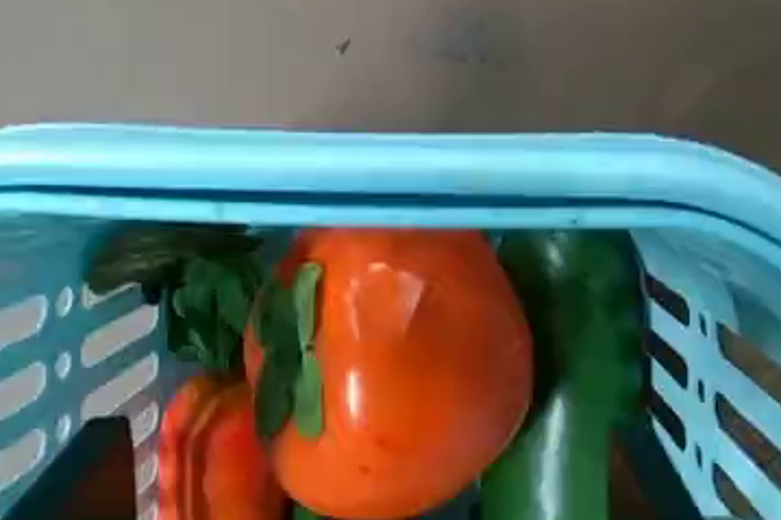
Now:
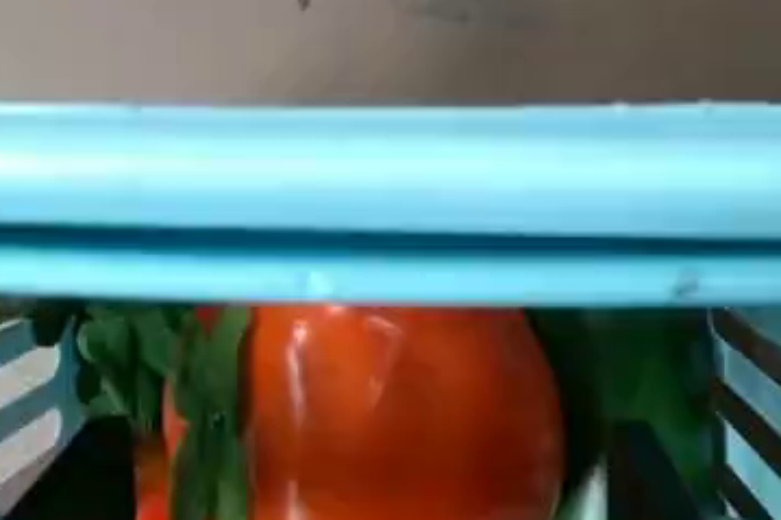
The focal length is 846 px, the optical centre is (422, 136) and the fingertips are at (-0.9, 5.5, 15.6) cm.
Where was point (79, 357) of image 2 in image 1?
[173, 315]
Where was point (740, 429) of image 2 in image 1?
[660, 360]
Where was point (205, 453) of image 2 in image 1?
[283, 366]
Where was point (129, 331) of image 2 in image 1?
[211, 296]
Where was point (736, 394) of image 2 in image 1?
[659, 337]
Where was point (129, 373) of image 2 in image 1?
[211, 326]
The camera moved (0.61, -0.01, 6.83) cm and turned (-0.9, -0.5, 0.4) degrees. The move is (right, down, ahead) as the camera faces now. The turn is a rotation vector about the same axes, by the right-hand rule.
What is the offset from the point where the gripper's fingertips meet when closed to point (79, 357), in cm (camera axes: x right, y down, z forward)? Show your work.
Match in image 1: (173, 315)
Lens distortion: small
With the camera's turn undone = (173, 315) rotated by (0.9, 0.5, -0.4) degrees = (183, 302)
Shift in x = 183 - 79 = 104 px
Pixels from centre = 183 - 422 = -239 px
Depth = (focal length × move right - pixels from centre × move ahead) / shift = (846 × 0.61 - (-239) × 6.83) / 104 = (516.06 - (-1632.37)) / 104 = 2148.43 / 104 = 20.7 cm
Right of the camera = (x - centre x) × depth / focal length = (79 - 422) × 20.7 / 846 = -8.4 cm
Down from the camera = (y - centre y) × depth / focal length = (357 - 136) × 20.7 / 846 = 5.4 cm
From the fingertips = (right, down, depth) - fingertips = (-8.4, 5.4, 20.7) - (-0.9, 5.5, 15.6) = (-7.5, -0.1, 5.1) cm
Between the fingers? no
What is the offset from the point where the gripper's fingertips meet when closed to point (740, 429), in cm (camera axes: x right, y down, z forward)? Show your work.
Match in image 1: (660, 360)
Lens distortion: small
With the camera's turn undone = (660, 360) rotated by (0.9, 0.5, -0.4) degrees = (669, 345)
Shift in y = 345 - 429 = -84 px
Pixels from centre = 345 - 136 = 209 px
Depth = (focal length × move down - pixels from centre × move ahead) / shift = (846 × (-0.01) - 209 × 6.83) / (-84) = (-8.46 - 1427.47) / (-84) = -1435.93 / (-84) = 17.1 cm
Right of the camera = (x - centre x) × depth / focal length = (740 - 422) × 17.1 / 846 = 6.4 cm
Down from the camera = (y - centre y) × depth / focal length = (429 - 136) × 17.1 / 846 = 5.9 cm
From the fingertips = (right, down, depth) - fingertips = (6.4, 5.9, 17.1) - (-0.9, 5.5, 15.6) = (7.3, 0.4, 1.5) cm
Between the fingers? no
